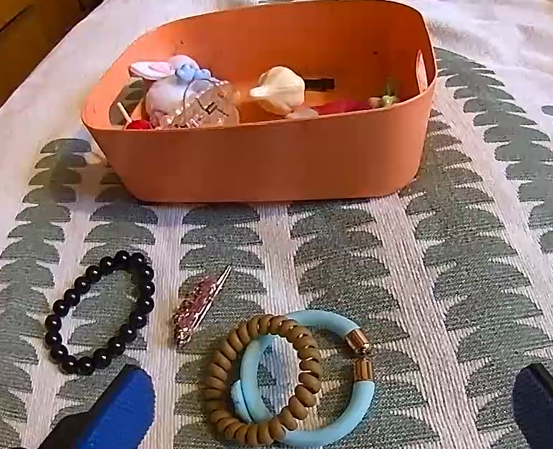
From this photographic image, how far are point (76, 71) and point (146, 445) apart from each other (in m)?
0.37

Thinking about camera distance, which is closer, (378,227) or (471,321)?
(471,321)

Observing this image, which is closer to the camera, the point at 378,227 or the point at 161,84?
the point at 378,227

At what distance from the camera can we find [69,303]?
224mm

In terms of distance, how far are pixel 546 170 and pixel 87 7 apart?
182.3cm

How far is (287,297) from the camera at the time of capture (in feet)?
0.72

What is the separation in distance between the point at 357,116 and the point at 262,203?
90mm

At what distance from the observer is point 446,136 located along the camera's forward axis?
0.26 meters

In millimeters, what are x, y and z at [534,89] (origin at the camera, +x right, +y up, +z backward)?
(194, 108, -287)

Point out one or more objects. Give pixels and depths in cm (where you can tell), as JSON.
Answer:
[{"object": "small pink hair clip", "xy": [197, 305], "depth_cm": 21.3}, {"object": "orange bin", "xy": [270, 156], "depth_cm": 21.6}, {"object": "brown coil bracelet", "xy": [264, 380]}, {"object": "black bead bracelet", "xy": [101, 313]}, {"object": "light blue bangle", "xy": [333, 393]}]

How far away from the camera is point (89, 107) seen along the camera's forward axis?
0.25m

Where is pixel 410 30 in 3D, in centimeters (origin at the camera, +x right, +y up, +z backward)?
(8.5, 13.0, -26.5)

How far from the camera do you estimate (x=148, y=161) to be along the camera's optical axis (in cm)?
23.2

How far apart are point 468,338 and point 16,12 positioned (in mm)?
1279

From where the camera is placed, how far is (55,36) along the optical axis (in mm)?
1366

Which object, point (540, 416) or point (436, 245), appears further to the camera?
point (436, 245)

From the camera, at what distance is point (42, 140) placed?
0.32 m

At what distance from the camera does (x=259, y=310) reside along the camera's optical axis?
21.4 centimetres
